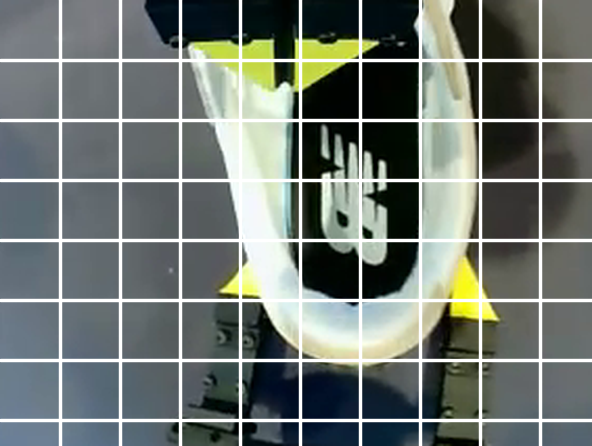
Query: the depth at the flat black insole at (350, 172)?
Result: 19.1 cm.
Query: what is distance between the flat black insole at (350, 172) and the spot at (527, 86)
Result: 11.5 cm.
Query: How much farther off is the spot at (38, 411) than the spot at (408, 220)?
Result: 9.2 cm.
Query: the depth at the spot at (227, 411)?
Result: 16.1 cm.
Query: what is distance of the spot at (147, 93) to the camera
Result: 25.0 cm.
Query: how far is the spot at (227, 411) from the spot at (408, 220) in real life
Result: 11.0 cm.
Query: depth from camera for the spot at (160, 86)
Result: 24.8 cm.
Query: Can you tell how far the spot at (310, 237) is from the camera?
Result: 19.2 cm.
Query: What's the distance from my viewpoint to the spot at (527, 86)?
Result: 20.8 cm.
